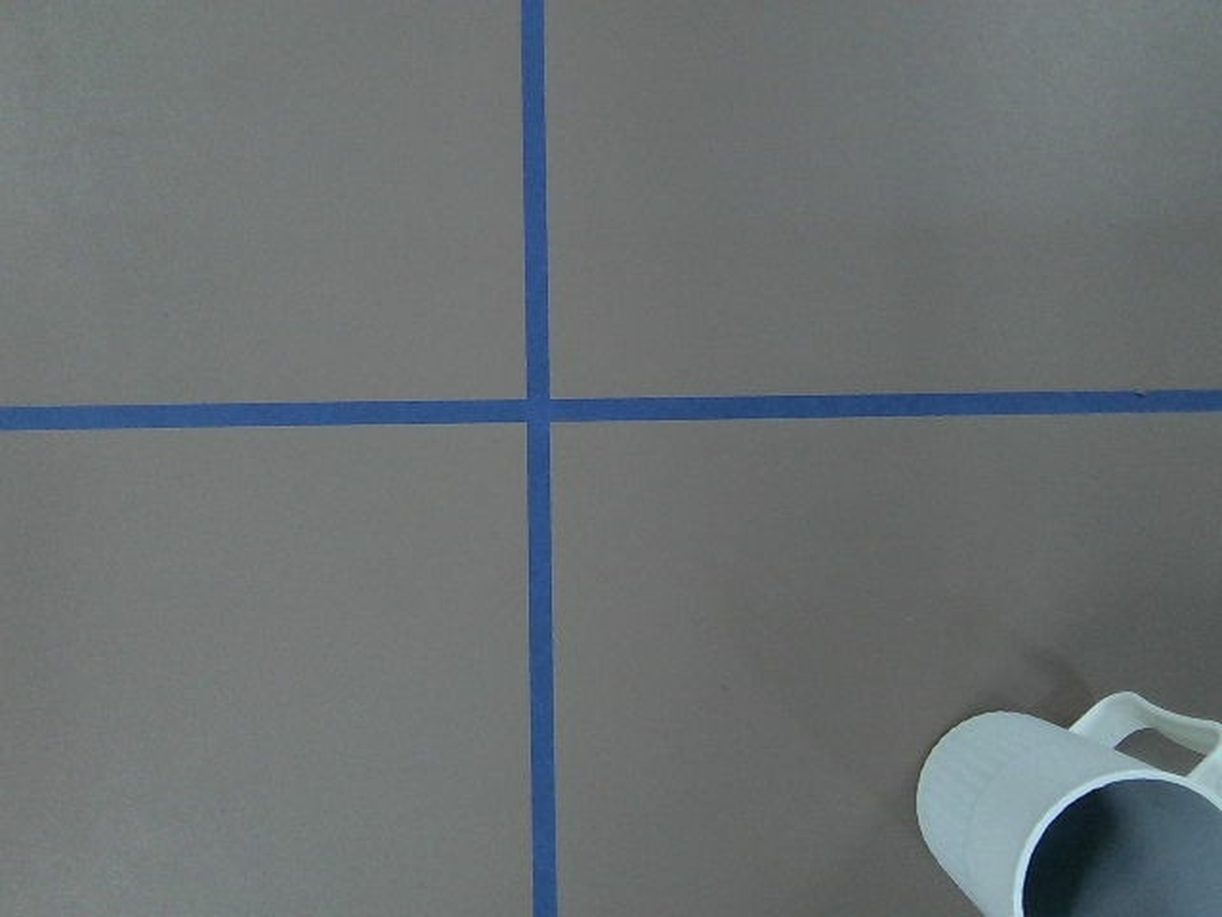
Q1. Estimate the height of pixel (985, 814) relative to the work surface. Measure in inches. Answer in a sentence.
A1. Measured up from the work surface, pixel (985, 814) is at 2.5 inches.

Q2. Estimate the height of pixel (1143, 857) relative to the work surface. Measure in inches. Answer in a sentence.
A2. Pixel (1143, 857) is 1.9 inches above the work surface.

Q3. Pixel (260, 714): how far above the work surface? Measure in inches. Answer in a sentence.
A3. Measured up from the work surface, pixel (260, 714) is at 0.0 inches.

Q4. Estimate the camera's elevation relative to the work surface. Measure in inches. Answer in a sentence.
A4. The lens's height over the work surface is 14.9 inches.

